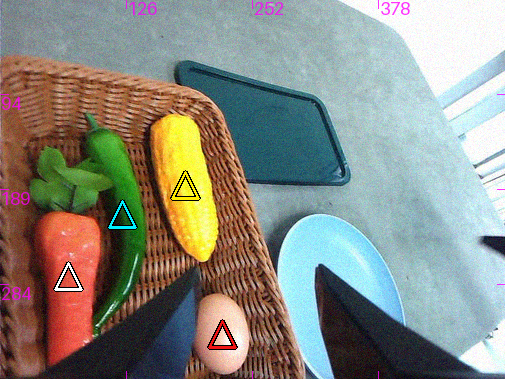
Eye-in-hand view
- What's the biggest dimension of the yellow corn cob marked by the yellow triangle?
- I'd put the yellow corn cob marked by the yellow triangle at 5.4 in.
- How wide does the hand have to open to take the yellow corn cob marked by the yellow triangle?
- Close to 1.8 in.
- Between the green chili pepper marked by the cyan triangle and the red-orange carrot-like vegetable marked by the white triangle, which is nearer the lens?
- The red-orange carrot-like vegetable is in front.
